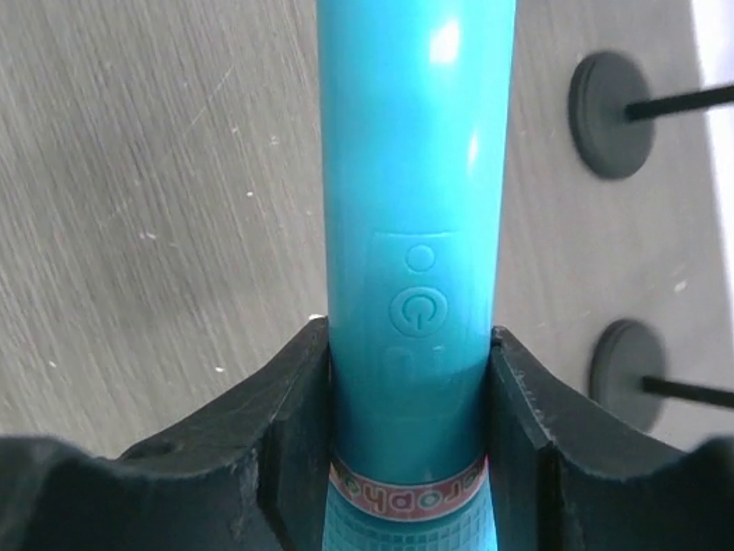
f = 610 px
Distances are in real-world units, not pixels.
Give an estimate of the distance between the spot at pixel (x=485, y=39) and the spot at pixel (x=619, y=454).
About 2.6 inches.

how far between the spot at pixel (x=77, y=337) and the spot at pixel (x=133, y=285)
I'd say 1.3 inches.

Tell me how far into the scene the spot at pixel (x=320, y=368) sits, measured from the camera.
4.6 inches.

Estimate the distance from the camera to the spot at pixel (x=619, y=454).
Roughly 2.6 inches from the viewpoint.

